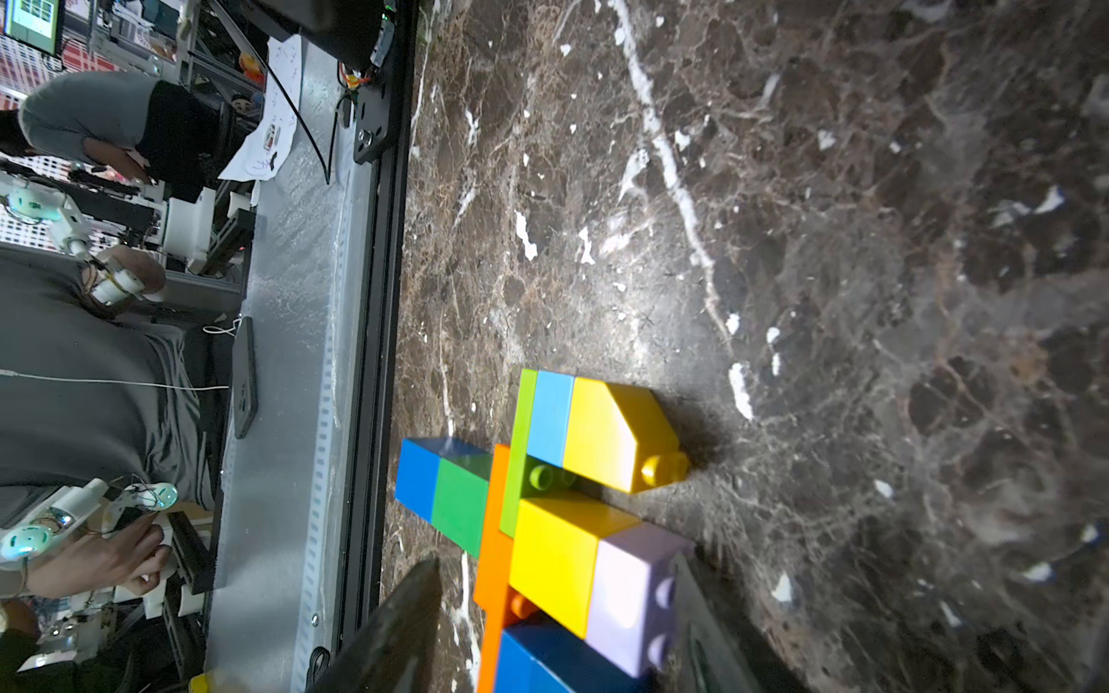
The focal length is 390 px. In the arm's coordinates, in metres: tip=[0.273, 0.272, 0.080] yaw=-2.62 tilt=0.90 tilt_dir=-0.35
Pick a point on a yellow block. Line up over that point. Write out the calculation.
Yellow block: pixel (558, 510)
Going straight down, the gripper lands at: (626, 544)
Gap right in the picture ≈ -0.029 m
Gap up in the picture ≈ 0.006 m
Picture right, in the arm's axes = (cos(yaw), sin(yaw)) = (cos(-2.62), sin(-2.62)) = (-0.867, -0.498)
Picture up, in the arm's axes = (-sin(yaw), cos(yaw)) = (0.498, -0.867)
Move = gap right × picture right + gap up × picture up = -0.029 × (-0.867, -0.498) + 0.006 × (0.498, -0.867) = (0.028, 0.009) m
New position = tip + move = (0.273, 0.272) + (0.028, 0.009) = (0.301, 0.281) m
Length of the move = √(0.028² + 0.009²) = 0.029 m
Lined up to begin with (within 0.02 m)? 0.029 ≥ 0.02, so no
